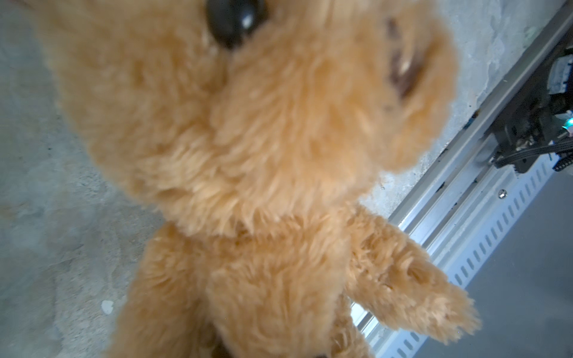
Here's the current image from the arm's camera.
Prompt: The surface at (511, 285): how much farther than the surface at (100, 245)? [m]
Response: 0.137

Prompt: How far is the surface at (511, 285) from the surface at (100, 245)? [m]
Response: 0.450

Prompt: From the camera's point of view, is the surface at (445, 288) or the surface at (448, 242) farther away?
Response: surface at (448, 242)

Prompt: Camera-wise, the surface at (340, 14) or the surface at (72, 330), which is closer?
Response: surface at (340, 14)

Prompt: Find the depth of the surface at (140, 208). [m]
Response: 0.130

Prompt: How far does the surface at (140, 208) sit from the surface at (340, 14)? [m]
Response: 0.141

